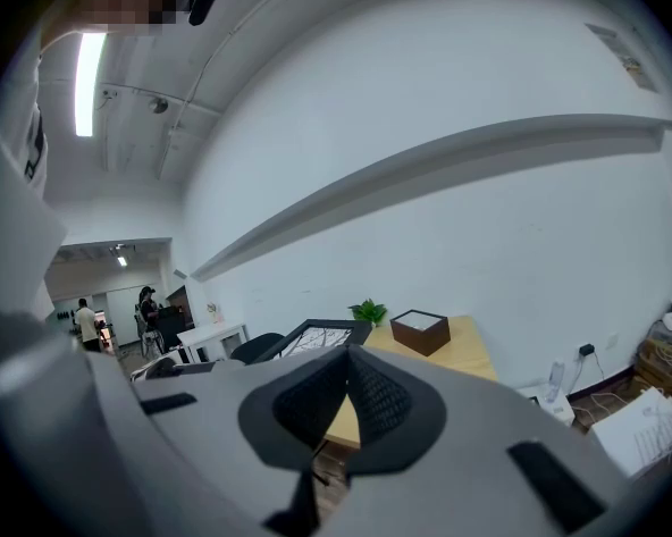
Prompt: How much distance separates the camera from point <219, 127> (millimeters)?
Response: The range from the camera to point <219, 127> is 1588 mm.

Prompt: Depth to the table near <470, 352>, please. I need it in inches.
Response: From the lens, the table near <470, 352> is about 17.5 in away.

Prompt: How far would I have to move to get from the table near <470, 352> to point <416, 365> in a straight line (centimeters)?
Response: The Euclidean distance from the table near <470, 352> to point <416, 365> measures 59.2 cm.

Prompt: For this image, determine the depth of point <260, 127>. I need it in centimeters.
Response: From where the picture was taken, point <260, 127> is about 110.6 cm away.

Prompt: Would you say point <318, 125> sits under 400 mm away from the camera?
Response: No.

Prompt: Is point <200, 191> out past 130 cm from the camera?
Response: Yes.

